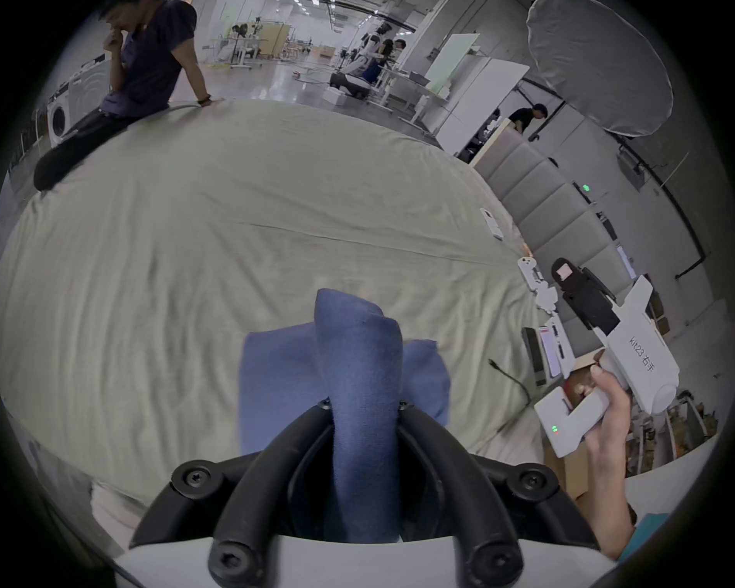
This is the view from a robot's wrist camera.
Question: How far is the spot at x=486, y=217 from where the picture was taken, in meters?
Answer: Close to 0.744 m.

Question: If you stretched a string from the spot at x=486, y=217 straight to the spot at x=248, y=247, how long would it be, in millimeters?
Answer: Just about 817 mm.

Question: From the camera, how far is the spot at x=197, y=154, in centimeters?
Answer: It's about 31.2 cm away.

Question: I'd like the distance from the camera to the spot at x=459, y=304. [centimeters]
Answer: Its depth is about 42.0 cm.

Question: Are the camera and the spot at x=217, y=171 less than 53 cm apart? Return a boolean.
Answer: True

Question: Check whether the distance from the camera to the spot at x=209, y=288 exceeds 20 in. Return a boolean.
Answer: False

